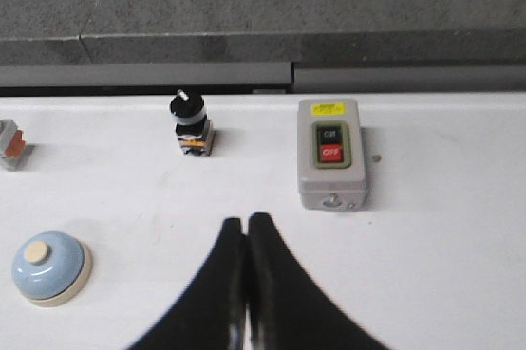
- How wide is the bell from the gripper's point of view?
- 63 millimeters.
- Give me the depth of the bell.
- 382 millimeters.
